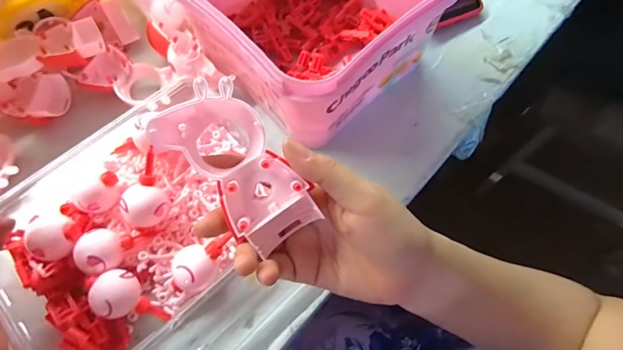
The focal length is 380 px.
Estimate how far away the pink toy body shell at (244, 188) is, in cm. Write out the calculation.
Edges: (193, 80), (302, 228)
Physical size ~ 10.7 cm
Apparent size = sqrt((302 - 193)**2 + (228 - 80)**2) = 184 px
Distance = focal length * physical size / apparent size = 380 * 10.7 / 184 = 22.1 cm
